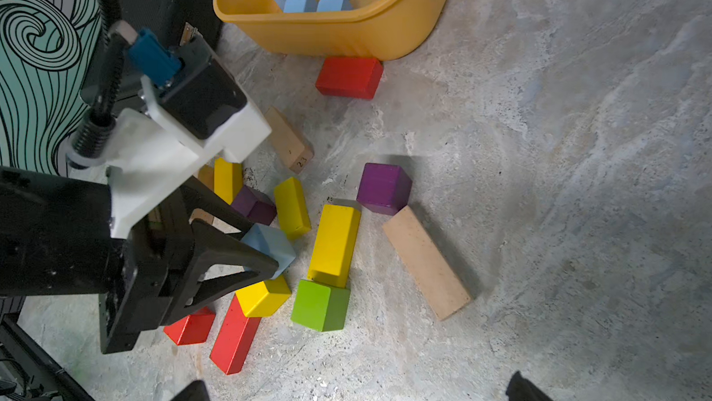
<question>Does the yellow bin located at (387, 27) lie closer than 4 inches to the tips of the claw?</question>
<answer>no</answer>
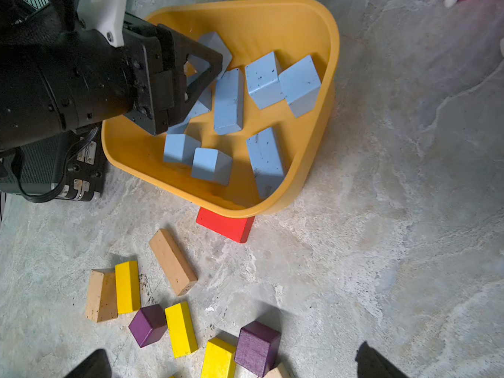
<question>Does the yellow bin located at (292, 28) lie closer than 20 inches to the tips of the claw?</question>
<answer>yes</answer>
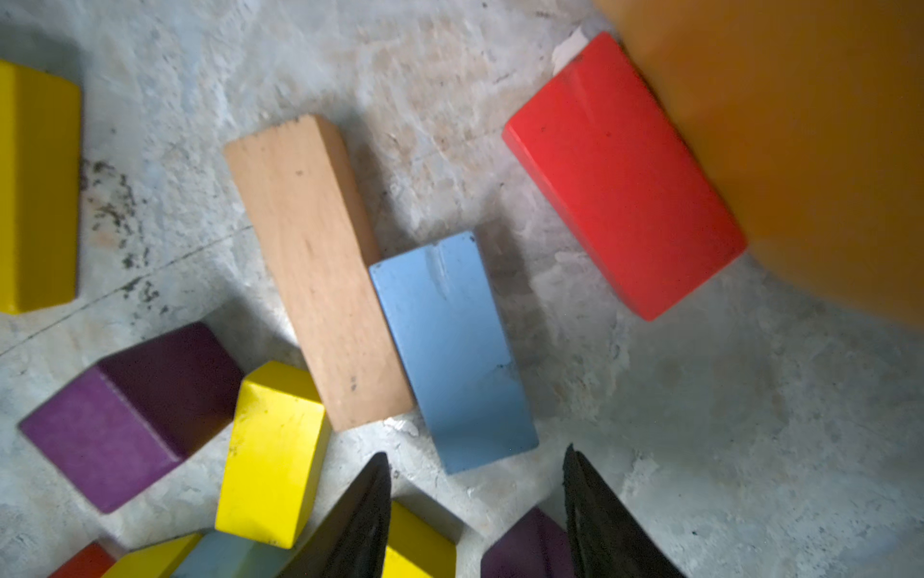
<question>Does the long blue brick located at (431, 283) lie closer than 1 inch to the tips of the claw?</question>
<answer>no</answer>
